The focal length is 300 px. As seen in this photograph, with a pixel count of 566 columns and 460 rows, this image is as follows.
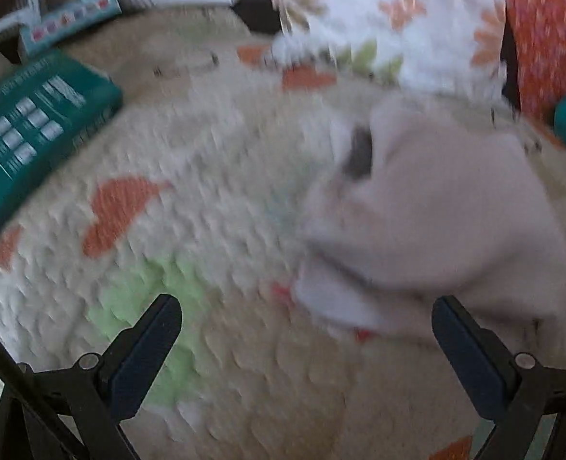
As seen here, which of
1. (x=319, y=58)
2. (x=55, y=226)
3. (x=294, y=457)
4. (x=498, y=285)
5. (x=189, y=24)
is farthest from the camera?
(x=189, y=24)

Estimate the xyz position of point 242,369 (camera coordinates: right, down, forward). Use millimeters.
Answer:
(-24, 81, 158)

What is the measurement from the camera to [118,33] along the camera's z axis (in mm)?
401

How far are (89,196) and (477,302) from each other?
1.072 feet

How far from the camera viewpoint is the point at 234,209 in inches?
9.51

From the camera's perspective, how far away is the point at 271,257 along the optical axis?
0.696 ft

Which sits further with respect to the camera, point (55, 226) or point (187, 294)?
point (55, 226)

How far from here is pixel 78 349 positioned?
152 mm

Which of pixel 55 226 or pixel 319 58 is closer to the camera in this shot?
pixel 55 226

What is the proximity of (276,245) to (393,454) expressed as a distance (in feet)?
0.547

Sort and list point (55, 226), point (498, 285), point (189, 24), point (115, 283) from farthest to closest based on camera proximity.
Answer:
point (189, 24) → point (55, 226) → point (115, 283) → point (498, 285)

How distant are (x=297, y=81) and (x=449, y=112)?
0.230 m

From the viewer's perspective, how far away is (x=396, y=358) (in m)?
0.163

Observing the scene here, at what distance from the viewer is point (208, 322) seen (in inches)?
6.88

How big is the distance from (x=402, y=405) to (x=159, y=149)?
0.308 meters

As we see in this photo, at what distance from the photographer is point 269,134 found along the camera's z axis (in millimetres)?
312

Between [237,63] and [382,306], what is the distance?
1.362 ft

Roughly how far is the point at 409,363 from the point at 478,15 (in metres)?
0.496

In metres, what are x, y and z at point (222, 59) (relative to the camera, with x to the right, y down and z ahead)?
(-0.105, -0.280, 0.425)

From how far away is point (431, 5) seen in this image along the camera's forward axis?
1.036 feet

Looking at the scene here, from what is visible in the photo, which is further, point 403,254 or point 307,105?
point 307,105

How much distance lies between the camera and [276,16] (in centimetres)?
50.1

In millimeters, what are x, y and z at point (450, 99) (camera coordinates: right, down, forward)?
(265, -207, 384)
